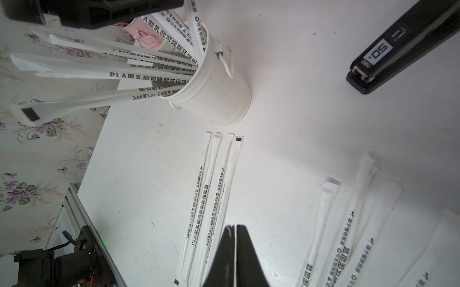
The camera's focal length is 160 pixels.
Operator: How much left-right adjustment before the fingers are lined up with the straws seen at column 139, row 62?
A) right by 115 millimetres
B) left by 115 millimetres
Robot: B
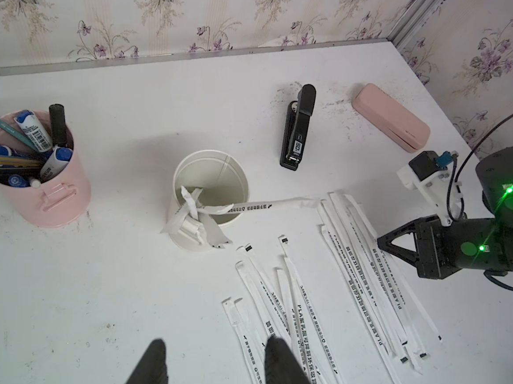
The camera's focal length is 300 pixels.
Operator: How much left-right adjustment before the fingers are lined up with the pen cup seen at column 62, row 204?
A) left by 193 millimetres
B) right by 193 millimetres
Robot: A
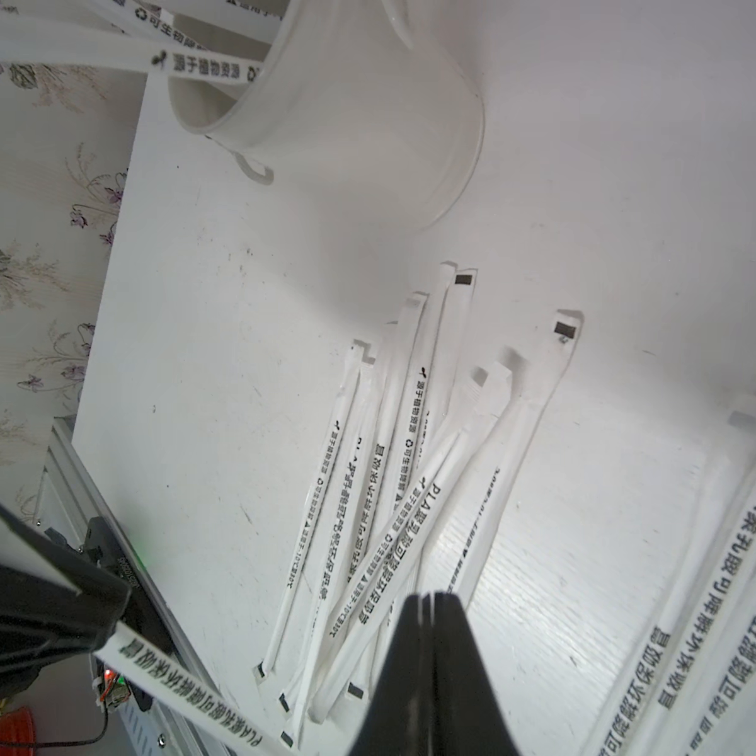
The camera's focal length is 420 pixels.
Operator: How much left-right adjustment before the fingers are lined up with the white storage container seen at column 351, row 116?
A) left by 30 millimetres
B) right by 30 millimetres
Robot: A
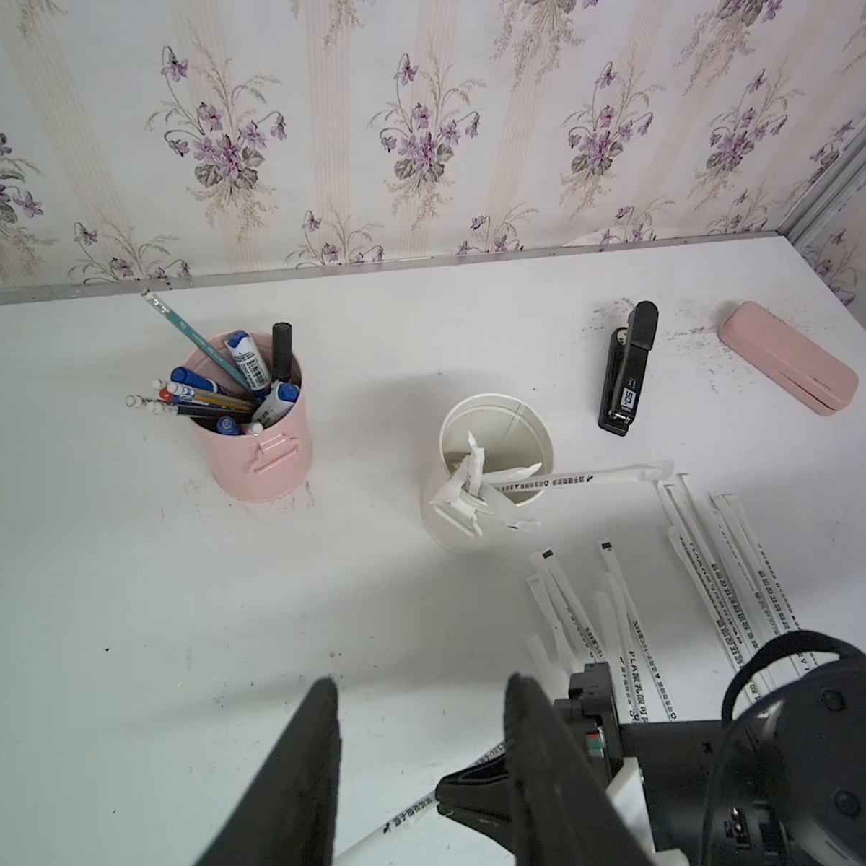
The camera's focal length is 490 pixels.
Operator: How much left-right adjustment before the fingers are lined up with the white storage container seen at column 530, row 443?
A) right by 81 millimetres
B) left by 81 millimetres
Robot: A
